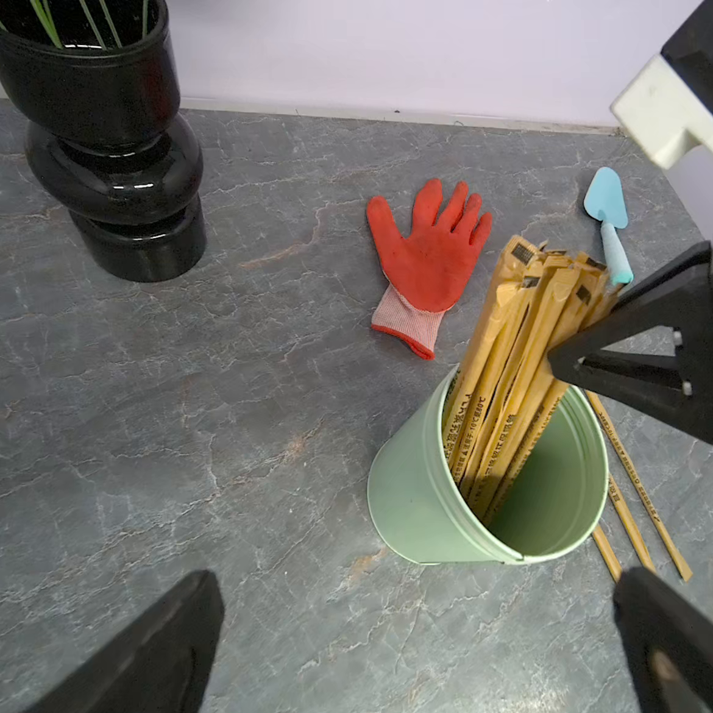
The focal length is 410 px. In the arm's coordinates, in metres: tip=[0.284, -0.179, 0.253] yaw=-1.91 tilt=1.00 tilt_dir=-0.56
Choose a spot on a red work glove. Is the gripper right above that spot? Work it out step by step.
Red work glove: pixel (427, 262)
Where the gripper would land: (303, 597)
Offset right in the picture ~ 0.093 m
Offset up in the picture ~ 0.294 m
Picture right, in the arm's axes = (cos(yaw), sin(yaw)) = (cos(-1.91), sin(-1.91)) = (-0.333, -0.943)
Picture up, in the arm's axes = (-sin(yaw), cos(yaw)) = (0.943, -0.333)
Move = offset right * picture right + offset up * picture up = 0.093 * (-0.333, -0.943) + 0.294 * (0.943, -0.333) = (0.246, -0.186) m
New position = tip + move = (0.284, -0.179) + (0.246, -0.186) = (0.530, -0.365) m
Length of the move = sqrt(0.246**2 + (-0.186)**2) = 0.308 m
Lined up (within 0.02 m)? 0.308 >= 0.02, so no
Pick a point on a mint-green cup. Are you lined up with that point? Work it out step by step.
Mint-green cup: pixel (427, 524)
Where the gripper would land: (303, 597)
Offset right in the picture ~ 0.052 m
Offset up in the picture ~ 0.033 m
Picture right, in the arm's axes = (cos(yaw), sin(yaw)) = (cos(-1.91), sin(-1.91)) = (-0.333, -0.943)
Picture up, in the arm's axes = (-sin(yaw), cos(yaw)) = (0.943, -0.333)
Move = offset right * picture right + offset up * picture up = 0.052 * (-0.333, -0.943) + 0.033 * (0.943, -0.333) = (0.014, -0.060) m
New position = tip + move = (0.284, -0.179) + (0.014, -0.060) = (0.298, -0.239) m
Length of the move = sqrt(0.014**2 + (-0.060)**2) = 0.062 m
Lined up (within 0.02 m)? 0.062 >= 0.02, so no
